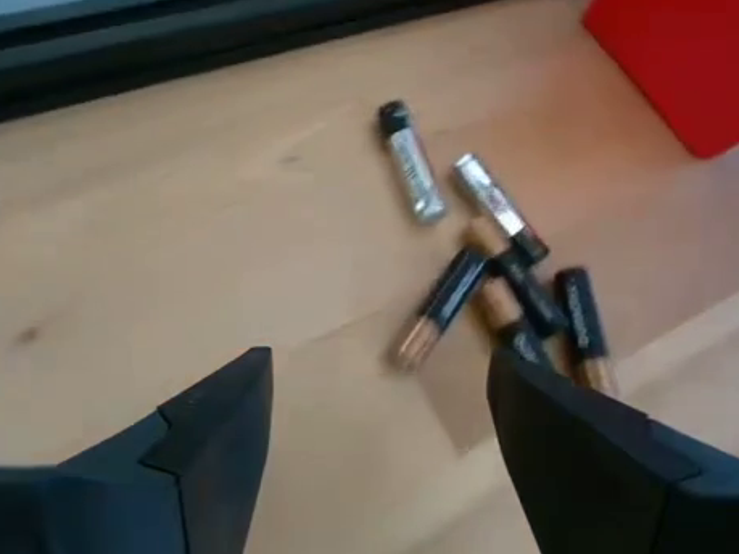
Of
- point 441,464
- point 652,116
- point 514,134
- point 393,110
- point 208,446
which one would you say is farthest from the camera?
point 652,116

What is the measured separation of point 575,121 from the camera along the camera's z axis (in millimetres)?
205

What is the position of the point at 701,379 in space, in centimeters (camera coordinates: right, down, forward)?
(10.7, 3.3, 17.8)

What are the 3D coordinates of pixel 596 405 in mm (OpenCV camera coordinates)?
(33, 19, 79)

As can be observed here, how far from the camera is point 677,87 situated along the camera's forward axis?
209 millimetres

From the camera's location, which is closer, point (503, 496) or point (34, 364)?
point (34, 364)

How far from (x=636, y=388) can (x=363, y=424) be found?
9.0 cm

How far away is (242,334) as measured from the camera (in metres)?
0.141

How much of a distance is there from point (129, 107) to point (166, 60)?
2.0 centimetres

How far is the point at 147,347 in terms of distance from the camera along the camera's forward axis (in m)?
0.133

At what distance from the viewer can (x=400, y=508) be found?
137 mm

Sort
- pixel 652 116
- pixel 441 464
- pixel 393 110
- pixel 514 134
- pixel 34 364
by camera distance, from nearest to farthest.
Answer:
pixel 34 364 → pixel 441 464 → pixel 393 110 → pixel 514 134 → pixel 652 116

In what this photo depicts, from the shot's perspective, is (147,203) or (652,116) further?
(652,116)

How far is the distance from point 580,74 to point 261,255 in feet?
0.495

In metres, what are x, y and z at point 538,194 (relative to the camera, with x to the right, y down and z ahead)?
(0.058, -0.029, 0.188)

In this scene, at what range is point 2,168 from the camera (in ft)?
0.454

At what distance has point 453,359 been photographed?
0.156m

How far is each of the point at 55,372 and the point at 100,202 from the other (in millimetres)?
50

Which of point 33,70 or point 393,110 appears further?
point 393,110

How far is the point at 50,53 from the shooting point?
141 mm

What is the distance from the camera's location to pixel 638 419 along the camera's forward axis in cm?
7.5

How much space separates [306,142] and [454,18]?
0.087 metres

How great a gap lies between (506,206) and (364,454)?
9.1 centimetres
